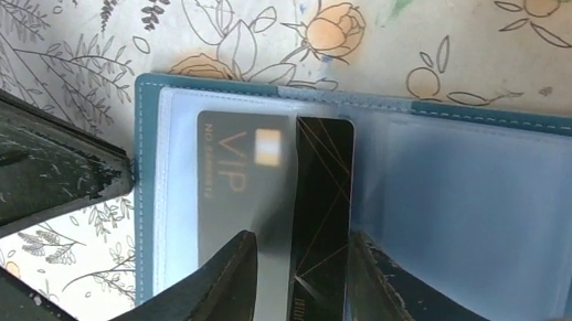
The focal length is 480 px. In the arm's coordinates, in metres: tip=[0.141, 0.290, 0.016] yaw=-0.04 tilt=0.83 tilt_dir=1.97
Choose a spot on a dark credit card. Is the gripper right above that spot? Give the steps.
Dark credit card: at (322, 244)
Going straight down, the gripper lands at: (301, 241)
Gap right in the picture ~ 0.008 m
Gap up in the picture ~ 0.000 m
Picture right, in the arm's axes = (cos(yaw), sin(yaw)) = (cos(-0.04), sin(-0.04)) = (0.999, -0.040)
Picture up, in the arm's axes = (-sin(yaw), cos(yaw)) = (0.040, 0.999)
Move = gap right * picture right + gap up * picture up = 0.008 * (0.999, -0.040) + 0.000 * (0.040, 0.999) = (0.008, 0.000) m
Target = tip + move = (0.141, 0.290) + (0.008, 0.000) = (0.149, 0.290) m
Length of the move = sqrt(0.008**2 + 0.000**2) = 0.008 m
Lined up (within 0.02 m)? 0.008 < 0.02, so yes
